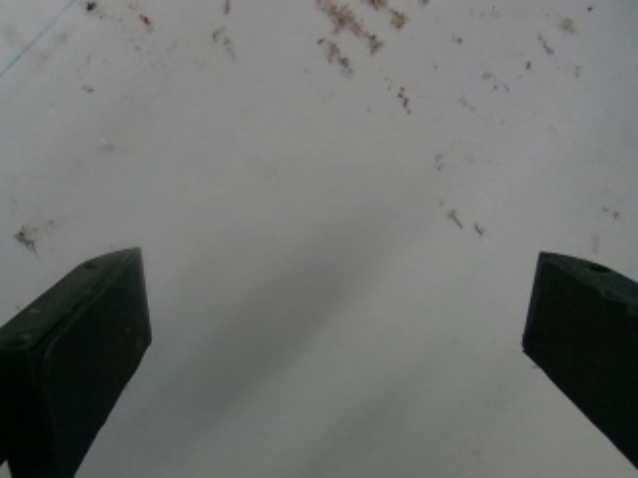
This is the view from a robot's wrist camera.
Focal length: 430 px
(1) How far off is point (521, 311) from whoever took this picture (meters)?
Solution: The depth is 0.178 m.
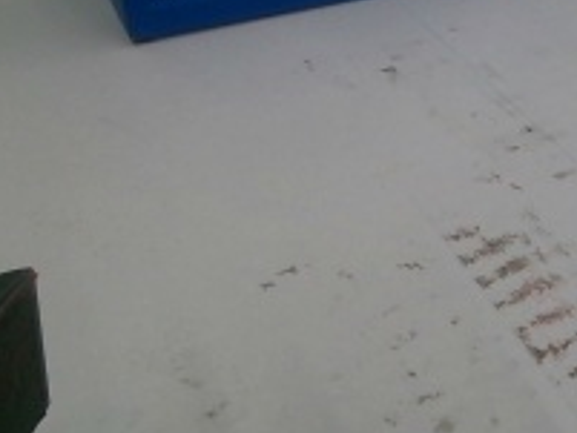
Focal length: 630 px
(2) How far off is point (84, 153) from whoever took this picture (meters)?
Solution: The depth is 0.343 m.
